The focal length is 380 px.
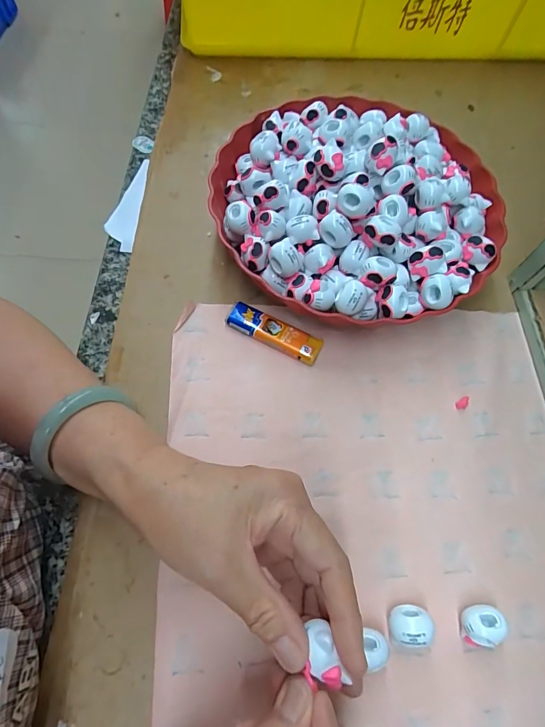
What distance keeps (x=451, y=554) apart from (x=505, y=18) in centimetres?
57.1

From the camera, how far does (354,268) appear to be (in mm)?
284

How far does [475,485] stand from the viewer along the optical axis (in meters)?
0.275

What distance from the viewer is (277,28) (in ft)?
1.733

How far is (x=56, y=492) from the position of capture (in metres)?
0.266

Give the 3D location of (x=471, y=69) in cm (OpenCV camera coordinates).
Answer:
(24.7, -36.4, 47.1)

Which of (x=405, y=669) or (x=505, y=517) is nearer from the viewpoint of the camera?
(x=405, y=669)

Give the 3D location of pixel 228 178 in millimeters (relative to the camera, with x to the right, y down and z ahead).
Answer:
(-40, -168, 345)

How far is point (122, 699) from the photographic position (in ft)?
0.715

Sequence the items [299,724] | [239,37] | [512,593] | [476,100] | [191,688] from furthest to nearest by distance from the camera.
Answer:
[239,37] → [476,100] → [512,593] → [191,688] → [299,724]

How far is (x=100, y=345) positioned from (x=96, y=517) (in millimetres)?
133

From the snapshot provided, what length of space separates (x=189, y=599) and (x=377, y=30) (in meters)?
0.598

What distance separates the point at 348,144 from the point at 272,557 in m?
0.308

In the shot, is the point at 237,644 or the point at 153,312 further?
the point at 153,312

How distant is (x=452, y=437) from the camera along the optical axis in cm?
28.9

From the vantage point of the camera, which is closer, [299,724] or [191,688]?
[299,724]

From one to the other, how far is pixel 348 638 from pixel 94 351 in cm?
26.2

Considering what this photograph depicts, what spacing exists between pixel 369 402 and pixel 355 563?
114 millimetres

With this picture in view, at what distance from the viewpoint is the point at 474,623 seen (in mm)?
227

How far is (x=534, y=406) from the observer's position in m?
0.302

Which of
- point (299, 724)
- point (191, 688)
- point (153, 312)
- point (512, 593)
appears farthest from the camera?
point (153, 312)

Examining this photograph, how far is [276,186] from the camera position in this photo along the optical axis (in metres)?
0.284

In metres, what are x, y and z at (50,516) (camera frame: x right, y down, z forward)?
(-0.152, 0.104, 0.260)
